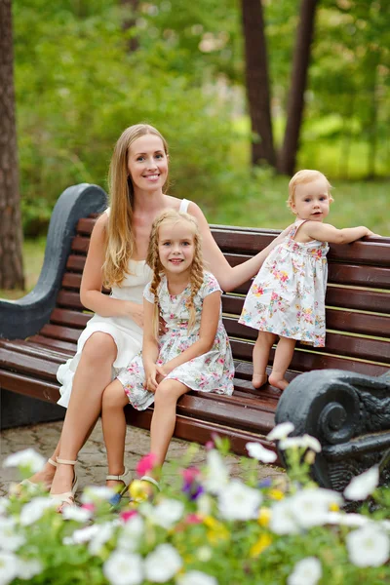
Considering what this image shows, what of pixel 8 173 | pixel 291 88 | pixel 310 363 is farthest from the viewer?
pixel 291 88

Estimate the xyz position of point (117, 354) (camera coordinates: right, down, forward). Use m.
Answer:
(-0.32, 0.26, 3.64)

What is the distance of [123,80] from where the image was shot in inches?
496

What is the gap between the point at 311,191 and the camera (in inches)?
136

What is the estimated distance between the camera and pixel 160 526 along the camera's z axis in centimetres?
209

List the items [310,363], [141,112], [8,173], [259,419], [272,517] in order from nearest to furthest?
1. [272,517]
2. [259,419]
3. [310,363]
4. [8,173]
5. [141,112]

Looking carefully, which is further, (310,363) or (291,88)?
(291,88)

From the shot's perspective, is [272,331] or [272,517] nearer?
[272,517]

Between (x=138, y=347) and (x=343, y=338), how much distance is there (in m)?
0.86

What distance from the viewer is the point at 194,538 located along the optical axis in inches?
79.0

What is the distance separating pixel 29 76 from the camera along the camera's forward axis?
525 inches

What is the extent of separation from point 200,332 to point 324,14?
24.8 metres

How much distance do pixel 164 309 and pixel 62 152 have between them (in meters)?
8.53

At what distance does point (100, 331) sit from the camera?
363 cm

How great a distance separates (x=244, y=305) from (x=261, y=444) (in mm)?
786

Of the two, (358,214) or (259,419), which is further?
(358,214)

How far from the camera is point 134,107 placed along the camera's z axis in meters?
12.1

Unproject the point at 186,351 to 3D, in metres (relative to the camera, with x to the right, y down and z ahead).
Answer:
(-0.03, 0.24, 3.50)

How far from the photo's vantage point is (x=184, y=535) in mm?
2035

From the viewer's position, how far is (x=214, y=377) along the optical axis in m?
3.48

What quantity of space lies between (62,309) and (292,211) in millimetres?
1743

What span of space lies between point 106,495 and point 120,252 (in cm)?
177

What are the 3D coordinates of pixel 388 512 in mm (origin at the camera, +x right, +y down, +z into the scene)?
(521, 592, 2350)
